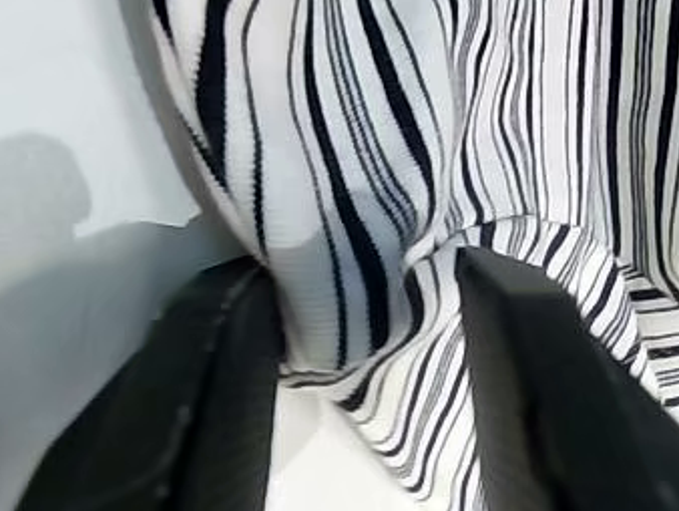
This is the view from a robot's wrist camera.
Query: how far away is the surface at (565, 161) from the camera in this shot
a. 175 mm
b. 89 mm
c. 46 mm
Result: a.
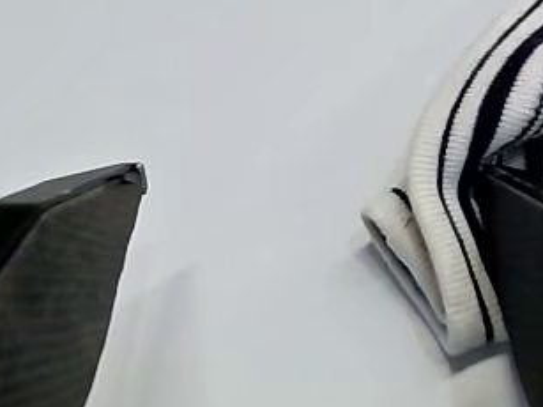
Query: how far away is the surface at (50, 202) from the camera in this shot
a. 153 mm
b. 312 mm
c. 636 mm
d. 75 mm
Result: d.
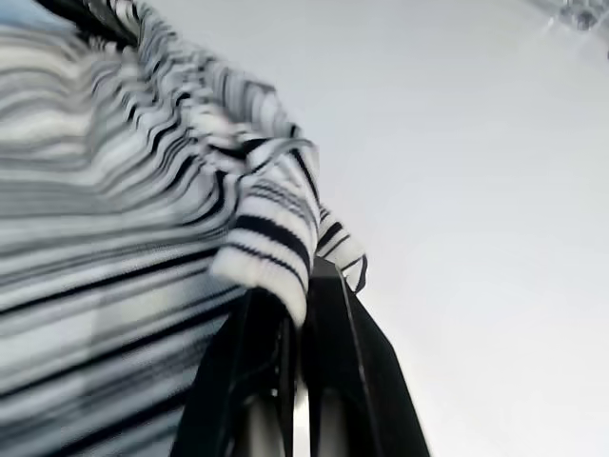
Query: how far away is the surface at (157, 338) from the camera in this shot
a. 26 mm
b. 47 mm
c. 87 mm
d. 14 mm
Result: c.
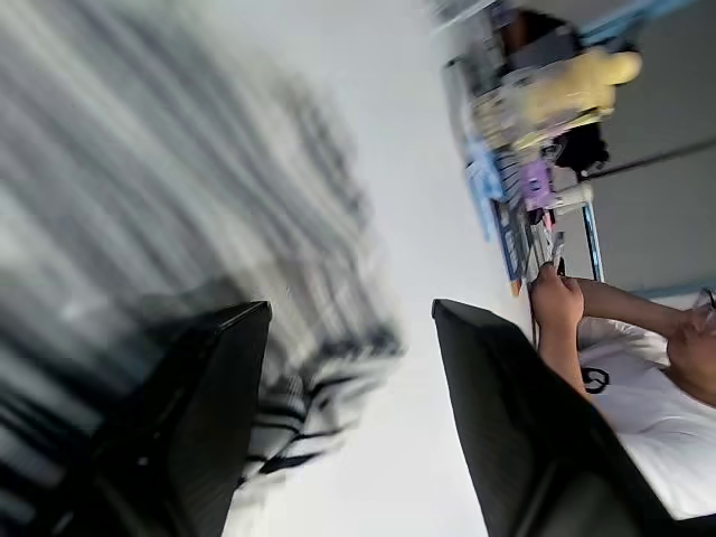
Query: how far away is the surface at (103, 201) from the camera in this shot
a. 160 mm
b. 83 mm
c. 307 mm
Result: b.
